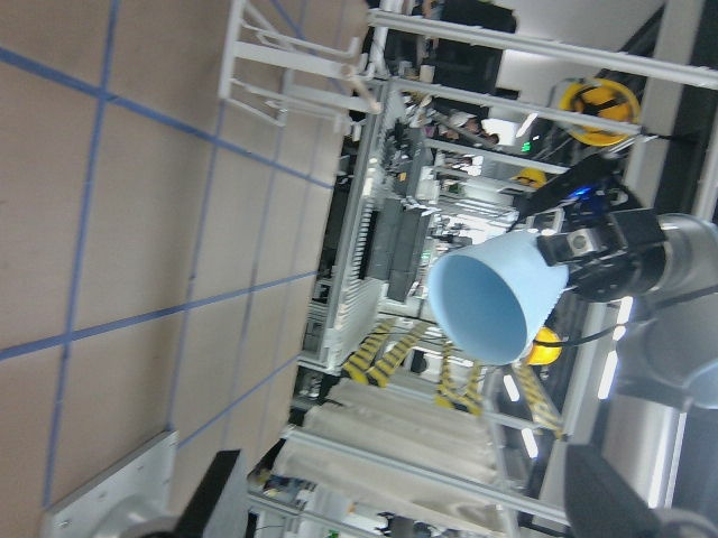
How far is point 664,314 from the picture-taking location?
1.559ft

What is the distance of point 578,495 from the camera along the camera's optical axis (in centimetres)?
13.6

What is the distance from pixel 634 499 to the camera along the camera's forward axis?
11.4cm

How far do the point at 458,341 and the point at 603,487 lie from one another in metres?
0.279

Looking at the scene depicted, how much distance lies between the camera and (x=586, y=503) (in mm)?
132

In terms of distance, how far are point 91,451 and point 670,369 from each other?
519 mm

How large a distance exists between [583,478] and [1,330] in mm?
361

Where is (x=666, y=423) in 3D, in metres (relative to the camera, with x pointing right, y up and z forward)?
(0.283, -0.145, 0.483)

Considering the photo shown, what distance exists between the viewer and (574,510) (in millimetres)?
138

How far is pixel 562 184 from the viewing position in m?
0.431

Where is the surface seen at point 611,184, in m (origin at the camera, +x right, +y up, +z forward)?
(0.196, 0.066, 0.410)

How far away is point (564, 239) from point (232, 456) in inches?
13.32

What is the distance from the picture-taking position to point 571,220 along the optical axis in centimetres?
41.7

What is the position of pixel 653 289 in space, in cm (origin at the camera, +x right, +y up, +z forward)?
(24.5, -1.8, 43.8)

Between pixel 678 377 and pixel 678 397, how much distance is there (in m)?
0.020

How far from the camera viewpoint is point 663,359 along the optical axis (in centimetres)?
47.3

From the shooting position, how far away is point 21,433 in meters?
0.375
